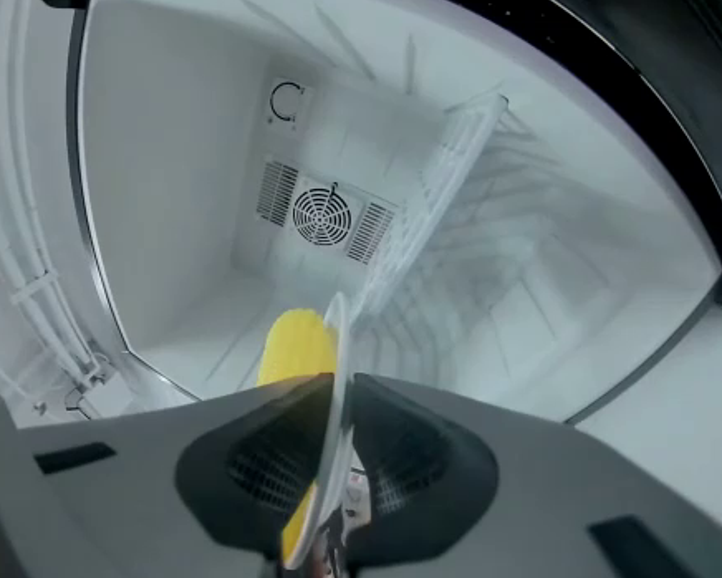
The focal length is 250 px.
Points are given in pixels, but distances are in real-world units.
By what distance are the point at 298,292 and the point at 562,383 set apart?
1.209 feet

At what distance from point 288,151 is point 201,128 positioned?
0.113 m

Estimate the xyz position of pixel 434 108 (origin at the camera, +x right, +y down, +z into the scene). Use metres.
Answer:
(0.077, -0.176, 0.207)

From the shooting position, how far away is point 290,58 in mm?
204

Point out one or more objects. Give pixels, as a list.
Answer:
- corn (292, 346)

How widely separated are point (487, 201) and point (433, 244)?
88mm

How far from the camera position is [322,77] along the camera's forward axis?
21.6cm

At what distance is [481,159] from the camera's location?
25.0 centimetres

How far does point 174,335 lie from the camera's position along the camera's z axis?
0.294m

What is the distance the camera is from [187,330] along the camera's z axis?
30.7 centimetres

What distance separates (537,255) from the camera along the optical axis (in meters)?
0.261

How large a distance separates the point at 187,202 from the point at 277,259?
0.549 feet

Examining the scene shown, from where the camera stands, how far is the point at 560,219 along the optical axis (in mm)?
235

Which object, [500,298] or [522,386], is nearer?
[522,386]

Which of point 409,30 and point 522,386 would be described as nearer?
point 409,30

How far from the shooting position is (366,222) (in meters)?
0.320

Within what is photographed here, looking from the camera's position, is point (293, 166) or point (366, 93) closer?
point (366, 93)

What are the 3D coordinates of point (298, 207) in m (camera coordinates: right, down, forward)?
(-0.083, -0.107, 0.314)
